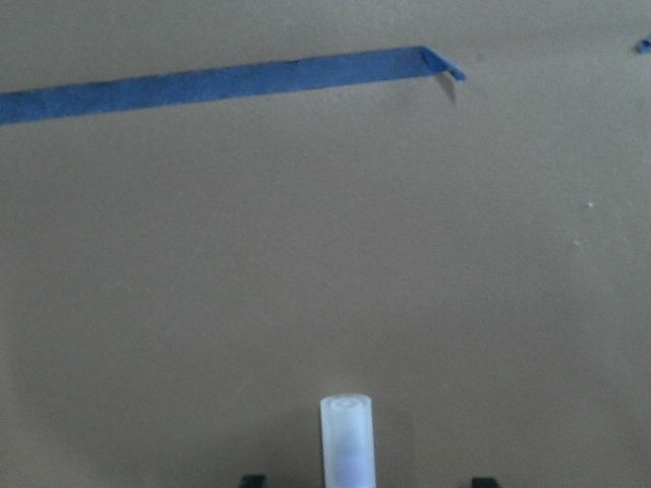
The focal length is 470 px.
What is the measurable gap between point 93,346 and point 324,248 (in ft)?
0.266

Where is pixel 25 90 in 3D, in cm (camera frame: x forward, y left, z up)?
(15.1, 9.7, 4.9)

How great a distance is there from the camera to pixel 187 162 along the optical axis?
0.500 feet

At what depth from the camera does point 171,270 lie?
0.152 metres

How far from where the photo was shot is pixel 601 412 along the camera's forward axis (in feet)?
0.510

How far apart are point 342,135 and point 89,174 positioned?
0.083m

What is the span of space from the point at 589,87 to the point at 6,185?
19.3 cm

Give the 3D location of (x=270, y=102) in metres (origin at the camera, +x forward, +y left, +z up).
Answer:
(0.153, 0.018, 0.046)

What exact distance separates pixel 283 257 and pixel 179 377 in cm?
5.1

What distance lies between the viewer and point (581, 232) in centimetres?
15.5

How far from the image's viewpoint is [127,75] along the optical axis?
5.98 inches

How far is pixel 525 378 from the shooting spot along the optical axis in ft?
0.509

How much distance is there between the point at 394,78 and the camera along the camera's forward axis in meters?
0.154

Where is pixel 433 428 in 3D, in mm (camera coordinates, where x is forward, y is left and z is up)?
(154, -35, -61)

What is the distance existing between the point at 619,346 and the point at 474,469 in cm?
6.3

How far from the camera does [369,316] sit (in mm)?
154

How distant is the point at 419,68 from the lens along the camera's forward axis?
15.4 centimetres

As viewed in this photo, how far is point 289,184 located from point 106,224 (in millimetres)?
60
